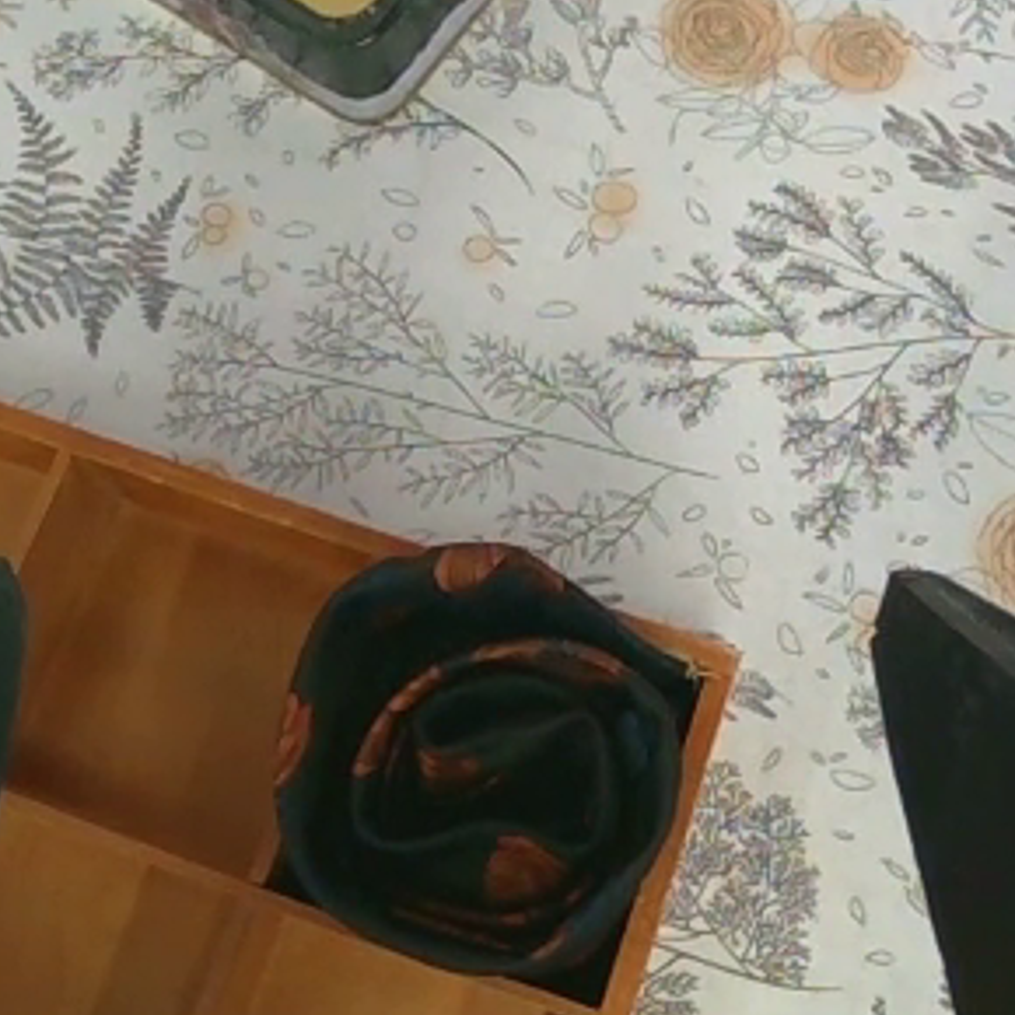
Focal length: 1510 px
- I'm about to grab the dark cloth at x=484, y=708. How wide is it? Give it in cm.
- Looks like 8.6 cm.
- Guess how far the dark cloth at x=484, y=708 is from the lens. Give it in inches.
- 13.4 in from the camera.
